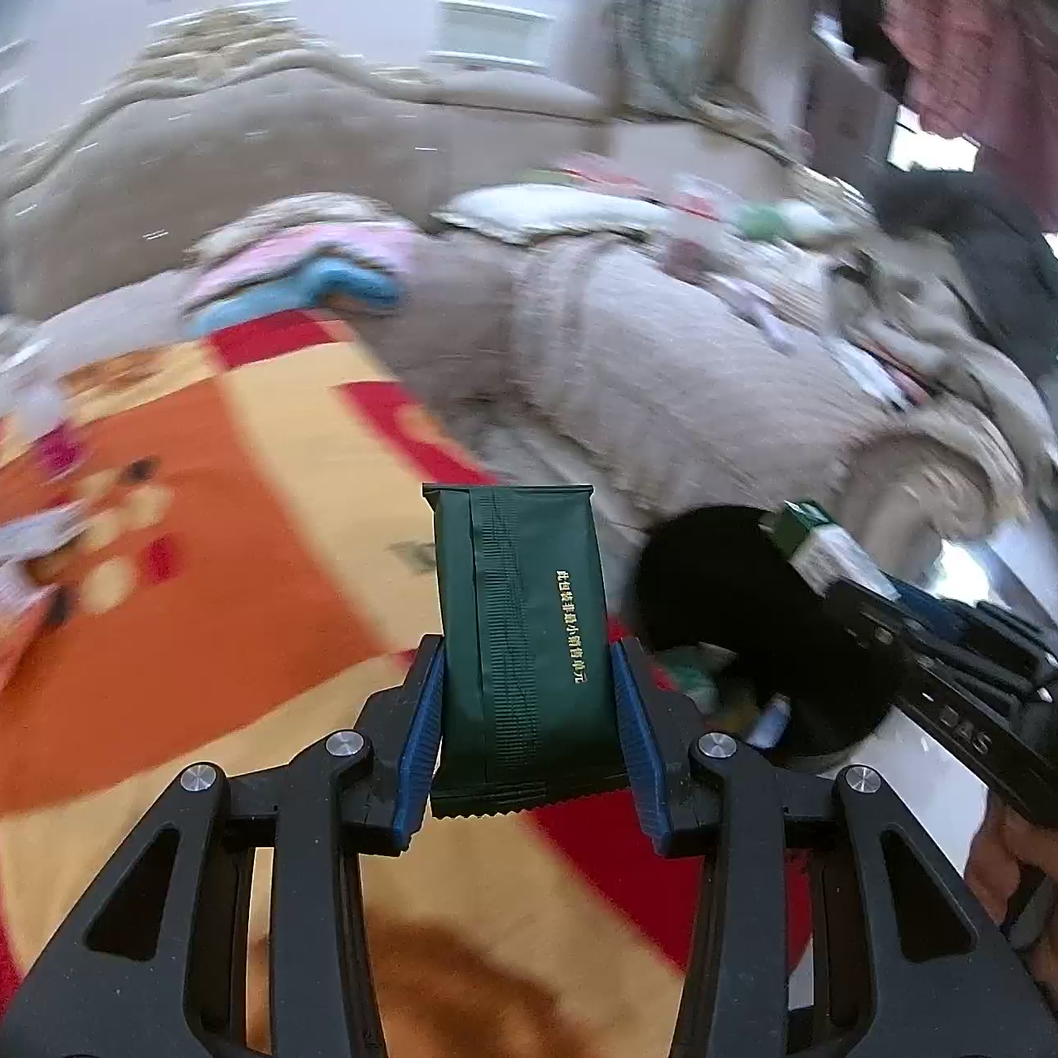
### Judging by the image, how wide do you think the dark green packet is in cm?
about 3.9cm

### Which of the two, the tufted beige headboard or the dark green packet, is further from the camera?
the tufted beige headboard

